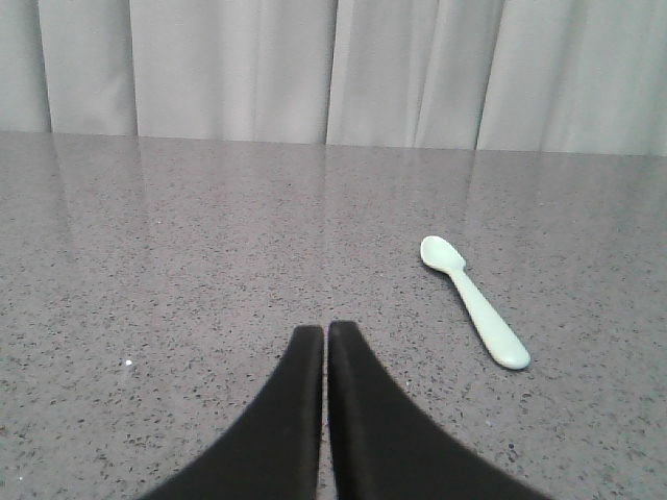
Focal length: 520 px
Sideways distance, fingertips to the spoon? Answer: right 9.8 centimetres
How far ahead of the fingertips, along the gripper's axis, is the spoon? Answer: 26.9 centimetres
